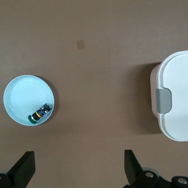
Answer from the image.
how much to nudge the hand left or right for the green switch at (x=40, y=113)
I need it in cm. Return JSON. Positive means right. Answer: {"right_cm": -16.3}
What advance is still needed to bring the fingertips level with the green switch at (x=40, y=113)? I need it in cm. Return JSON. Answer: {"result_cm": 35.9}
